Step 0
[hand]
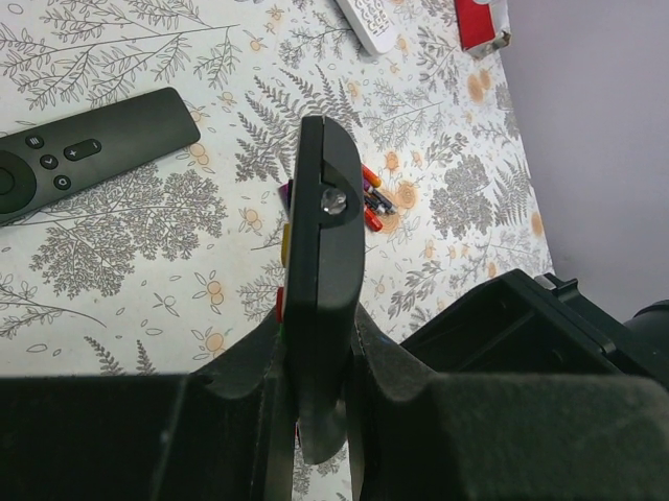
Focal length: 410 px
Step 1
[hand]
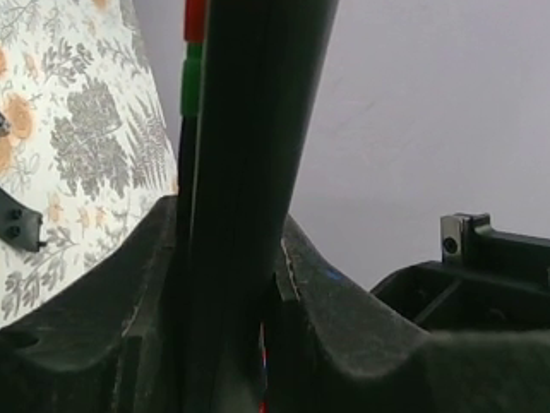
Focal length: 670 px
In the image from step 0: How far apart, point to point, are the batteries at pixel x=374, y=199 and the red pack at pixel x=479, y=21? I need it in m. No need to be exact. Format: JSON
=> {"value_m": 0.33}
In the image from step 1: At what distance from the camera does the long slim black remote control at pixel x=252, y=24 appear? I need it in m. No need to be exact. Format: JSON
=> {"value_m": 0.06}
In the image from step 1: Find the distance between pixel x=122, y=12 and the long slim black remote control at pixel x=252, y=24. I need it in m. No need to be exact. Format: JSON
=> {"value_m": 0.66}
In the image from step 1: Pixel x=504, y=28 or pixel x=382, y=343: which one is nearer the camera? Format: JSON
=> {"value": "pixel x=382, y=343"}
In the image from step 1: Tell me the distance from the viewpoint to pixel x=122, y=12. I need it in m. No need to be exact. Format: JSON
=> {"value_m": 0.68}
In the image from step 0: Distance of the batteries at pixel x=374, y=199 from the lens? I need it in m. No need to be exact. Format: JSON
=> {"value_m": 0.38}
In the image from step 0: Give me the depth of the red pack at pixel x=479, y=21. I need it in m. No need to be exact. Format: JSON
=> {"value_m": 0.53}
